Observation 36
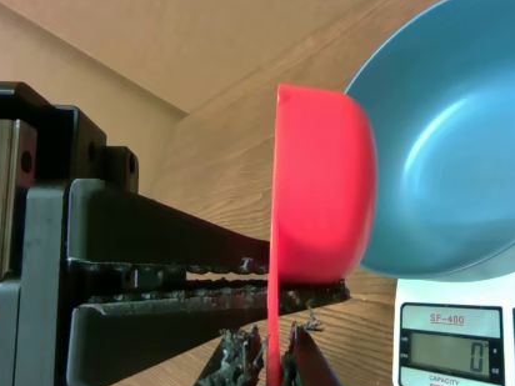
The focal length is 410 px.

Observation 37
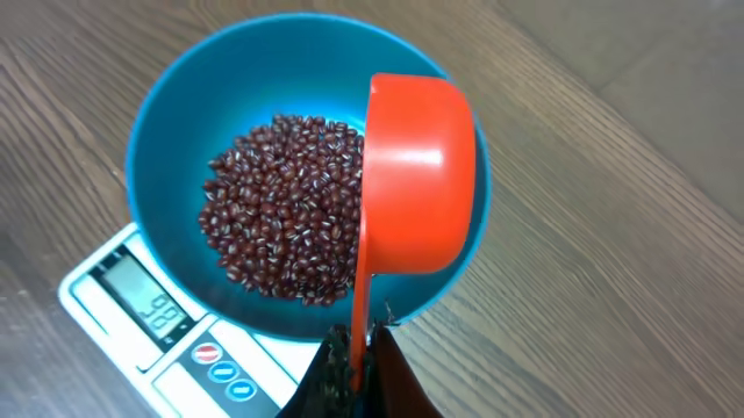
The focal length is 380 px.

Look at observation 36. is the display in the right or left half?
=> right
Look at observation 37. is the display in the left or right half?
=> left
